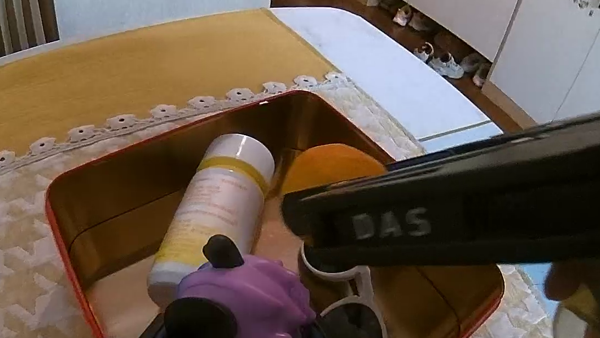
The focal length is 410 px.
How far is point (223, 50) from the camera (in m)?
0.40
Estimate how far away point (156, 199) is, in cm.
25.8
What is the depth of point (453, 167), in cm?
7.7
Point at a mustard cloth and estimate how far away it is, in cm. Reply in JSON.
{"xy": [52, 92], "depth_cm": 34.9}
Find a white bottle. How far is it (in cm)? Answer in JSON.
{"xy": [223, 199], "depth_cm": 21.4}
